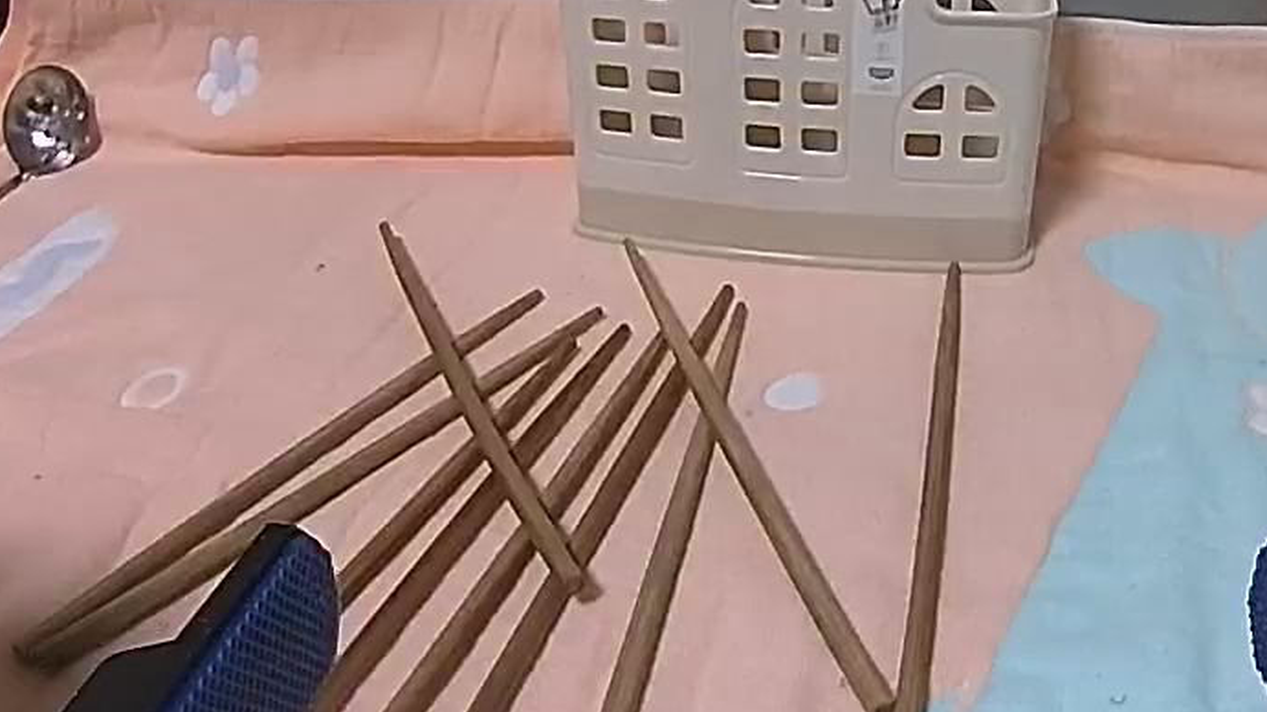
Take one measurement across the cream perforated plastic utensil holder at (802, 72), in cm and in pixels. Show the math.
True span ≈ 19.2 cm
Edges: (564, 65), (1051, 81)
Span in pixels = sqrt((1051 - 564)^2 + (81 - 65)^2) = 487 px
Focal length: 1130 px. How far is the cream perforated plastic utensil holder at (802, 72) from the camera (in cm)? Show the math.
Depth = focal length * true span / span in pixels = 1130 * 19.2 / 487 = 44.6 cm
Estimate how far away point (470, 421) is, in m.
0.346
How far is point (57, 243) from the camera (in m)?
0.473
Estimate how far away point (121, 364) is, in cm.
38.4
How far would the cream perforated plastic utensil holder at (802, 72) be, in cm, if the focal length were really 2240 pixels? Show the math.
Depth = focal length * true span / span in pixels = 2240 * 19.2 / 487 = 88.3 cm
